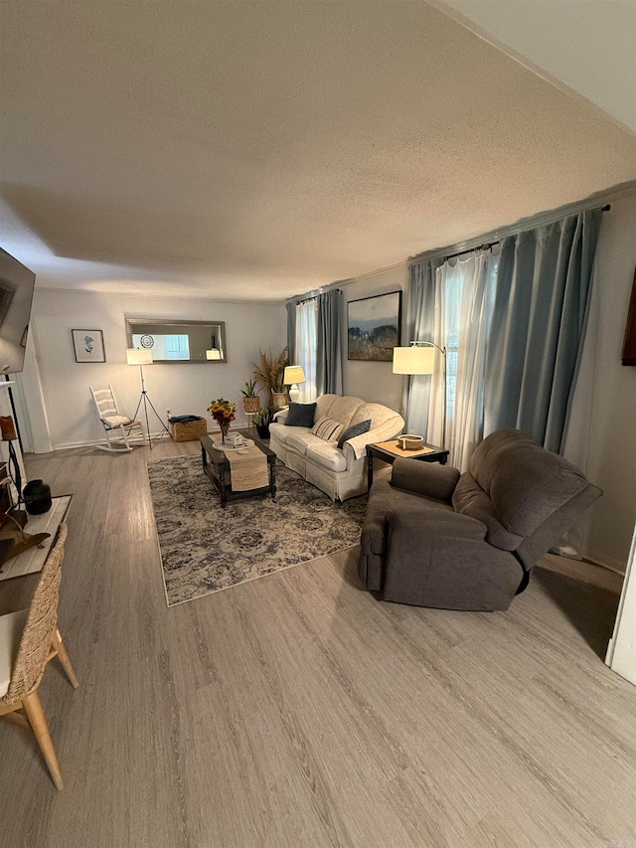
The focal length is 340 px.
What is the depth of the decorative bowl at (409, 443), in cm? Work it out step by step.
Edge pixels: (398, 442), (424, 442)
Actual size ≈ 24.3 cm
Size in the image = 424 − 398 = 26 px
Distance = focal length × actual size / size in the image = 340 × 24.3 / 26 = 317.8 cm
